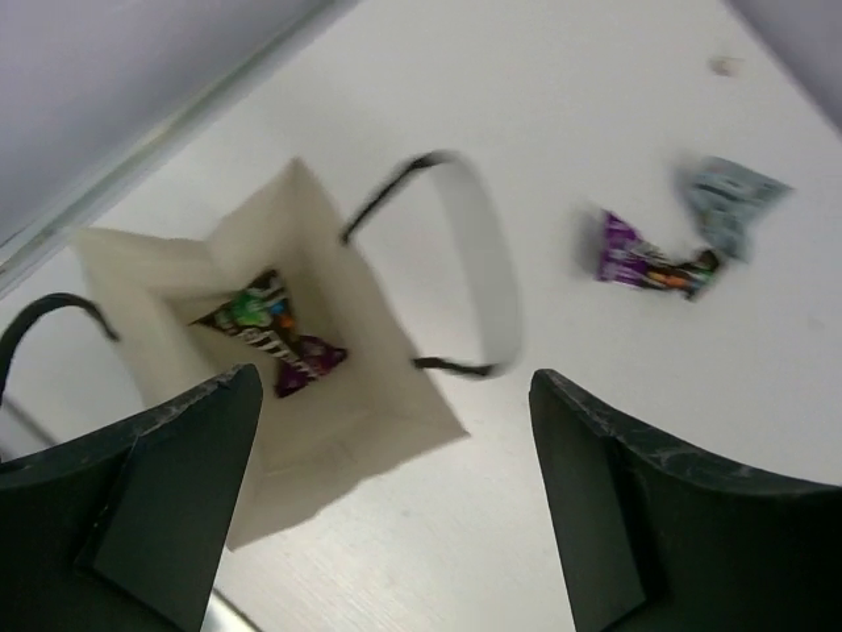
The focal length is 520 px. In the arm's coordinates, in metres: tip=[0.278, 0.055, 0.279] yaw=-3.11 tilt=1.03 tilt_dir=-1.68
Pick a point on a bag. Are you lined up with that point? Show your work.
Bag: pixel (363, 420)
Spot straight below the gripper: (326, 384)
Error right in the image ~ 0.029 m
Error up in the image ~ -0.027 m
Image right, in the arm's axes = (cos(yaw), sin(yaw)) = (cos(-3.11), sin(-3.11)) = (-1.000, -0.032)
Image up, in the arm's axes = (-sin(yaw), cos(yaw)) = (0.032, -1.000)
Move = error right * image right + error up * image up = 0.029 * (-1.000, -0.032) + (-0.027) * (0.032, -1.000) = (-0.030, 0.026) m
New position = tip + move = (0.278, 0.055) + (-0.030, 0.026) = (0.248, 0.081) m
Length of the move = sqrt((-0.030)**2 + 0.026**2) = 0.040 m
Lined up (within 0.02 m)? 0.040 >= 0.02, so no
